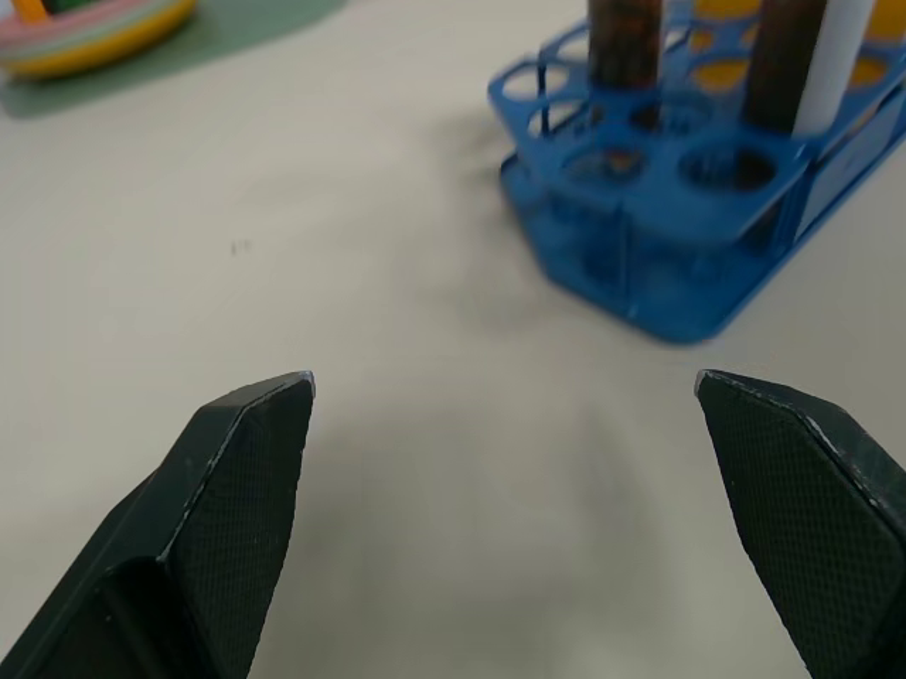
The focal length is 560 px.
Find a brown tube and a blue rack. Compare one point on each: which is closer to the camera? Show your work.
Brown tube: at (624, 27), depth ~ 19.4 cm
Blue rack: at (661, 208), depth ~ 16.4 cm
Compare the depths: 16.4 < 19.4
Closer to the camera: blue rack
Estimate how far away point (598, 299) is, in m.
0.198
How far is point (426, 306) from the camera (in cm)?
21.4
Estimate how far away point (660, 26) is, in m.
0.193
